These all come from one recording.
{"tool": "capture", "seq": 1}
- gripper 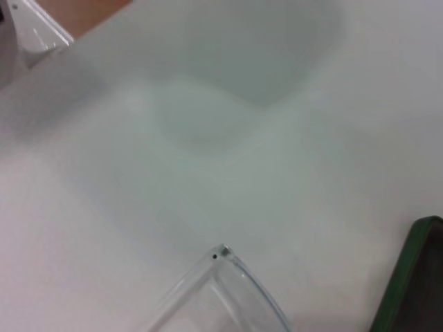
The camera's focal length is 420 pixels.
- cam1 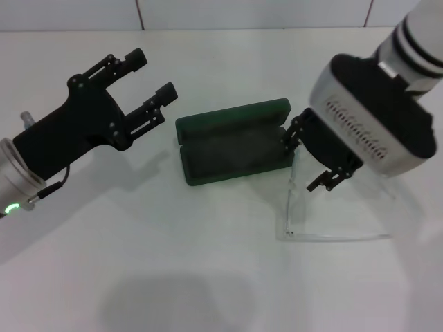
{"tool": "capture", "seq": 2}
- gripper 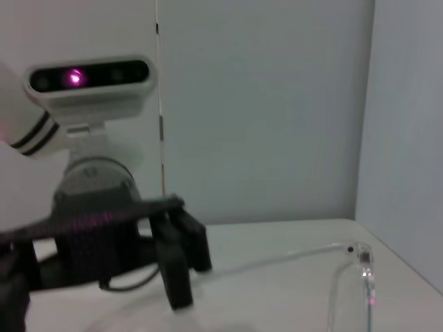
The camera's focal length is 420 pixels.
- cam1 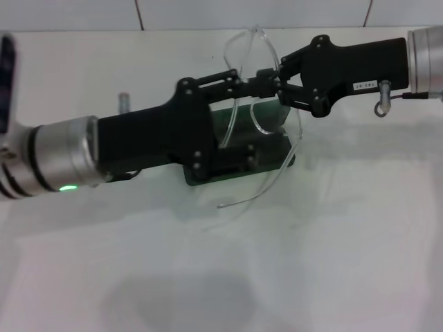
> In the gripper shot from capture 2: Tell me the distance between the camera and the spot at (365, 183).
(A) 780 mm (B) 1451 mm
A
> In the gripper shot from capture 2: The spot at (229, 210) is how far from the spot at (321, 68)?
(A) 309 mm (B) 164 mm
A
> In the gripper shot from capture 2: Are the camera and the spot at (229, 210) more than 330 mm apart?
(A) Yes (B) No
A
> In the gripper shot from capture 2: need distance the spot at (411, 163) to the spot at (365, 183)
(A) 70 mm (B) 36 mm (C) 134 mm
C
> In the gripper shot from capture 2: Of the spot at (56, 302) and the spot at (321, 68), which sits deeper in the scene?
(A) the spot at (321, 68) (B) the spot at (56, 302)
A
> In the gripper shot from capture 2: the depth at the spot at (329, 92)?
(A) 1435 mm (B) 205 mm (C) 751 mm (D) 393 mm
C
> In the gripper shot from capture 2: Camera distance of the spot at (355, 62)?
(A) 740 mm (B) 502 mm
A
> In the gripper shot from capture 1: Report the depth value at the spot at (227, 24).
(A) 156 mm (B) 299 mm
B
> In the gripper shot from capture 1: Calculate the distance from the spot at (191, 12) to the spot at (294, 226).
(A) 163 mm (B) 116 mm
A
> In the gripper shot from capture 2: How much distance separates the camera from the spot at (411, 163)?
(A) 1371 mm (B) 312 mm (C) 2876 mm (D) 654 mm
D
